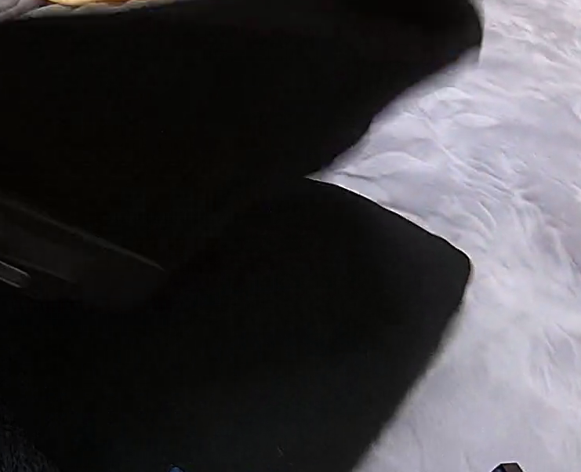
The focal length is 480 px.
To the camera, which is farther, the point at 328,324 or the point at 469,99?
the point at 469,99

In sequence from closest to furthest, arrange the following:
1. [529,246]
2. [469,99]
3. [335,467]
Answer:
[335,467] < [529,246] < [469,99]

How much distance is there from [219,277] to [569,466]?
13.4 cm

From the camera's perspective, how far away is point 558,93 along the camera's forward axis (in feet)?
0.82

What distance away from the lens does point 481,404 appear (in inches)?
5.33

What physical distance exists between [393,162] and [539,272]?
81mm

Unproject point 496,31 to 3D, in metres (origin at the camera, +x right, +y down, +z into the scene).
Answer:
(0.134, -0.148, 0.290)

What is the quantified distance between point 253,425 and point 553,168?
0.594ft

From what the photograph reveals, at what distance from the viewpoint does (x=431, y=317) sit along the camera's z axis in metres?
0.16

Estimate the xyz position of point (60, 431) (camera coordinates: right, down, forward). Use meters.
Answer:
(-0.080, 0.061, 0.140)

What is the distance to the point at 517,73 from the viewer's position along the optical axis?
0.26 metres

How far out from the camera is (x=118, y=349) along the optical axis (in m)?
0.16

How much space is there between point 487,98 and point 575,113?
55mm

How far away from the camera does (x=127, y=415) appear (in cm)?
14.1

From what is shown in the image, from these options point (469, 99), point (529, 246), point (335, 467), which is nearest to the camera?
point (335, 467)

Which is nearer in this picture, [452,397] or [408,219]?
[452,397]

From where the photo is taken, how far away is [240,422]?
0.14 m

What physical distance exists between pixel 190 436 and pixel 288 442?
0.03 metres

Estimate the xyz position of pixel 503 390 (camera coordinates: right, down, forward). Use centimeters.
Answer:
(6.9, 4.8, 13.8)

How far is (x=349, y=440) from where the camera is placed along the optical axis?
0.13 meters

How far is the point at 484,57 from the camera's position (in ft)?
0.88

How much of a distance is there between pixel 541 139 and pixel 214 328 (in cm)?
18.7
